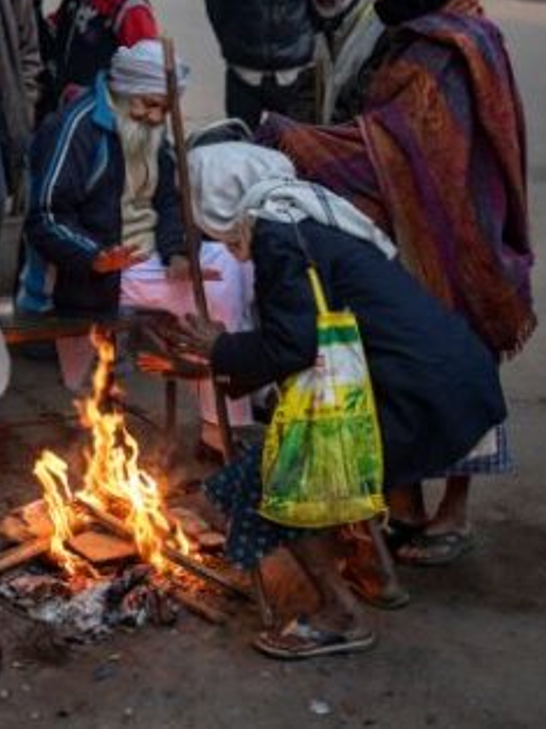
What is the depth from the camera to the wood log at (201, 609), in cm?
401.6
